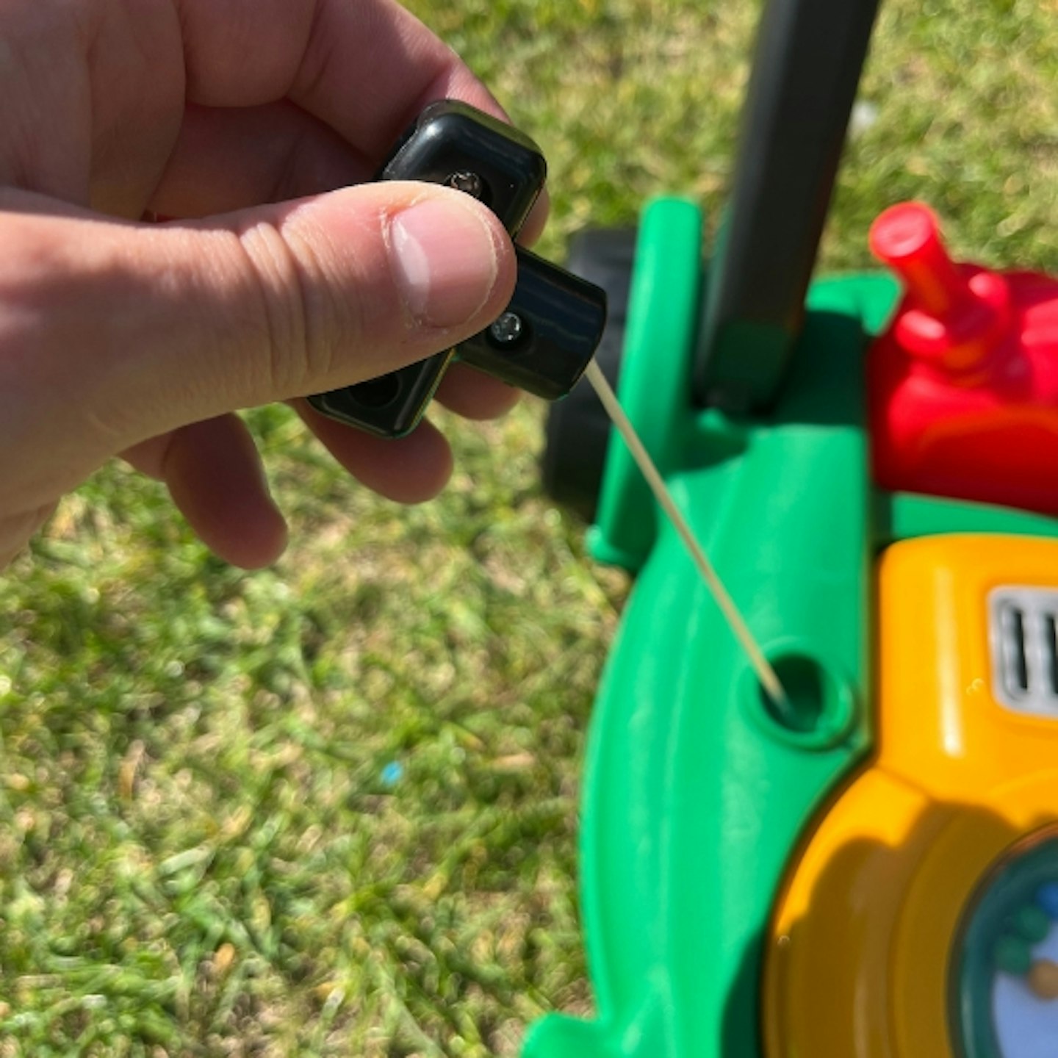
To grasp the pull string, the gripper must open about 0.2 cm.
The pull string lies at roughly 38.7 cm from the camera.
